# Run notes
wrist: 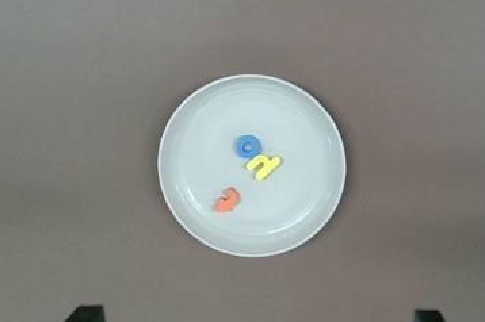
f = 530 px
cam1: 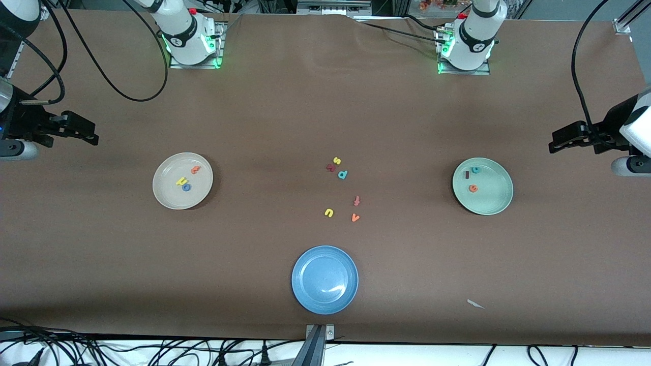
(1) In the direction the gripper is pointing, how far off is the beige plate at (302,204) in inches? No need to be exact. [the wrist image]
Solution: roughly 16 inches
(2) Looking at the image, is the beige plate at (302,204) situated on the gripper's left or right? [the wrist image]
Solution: right
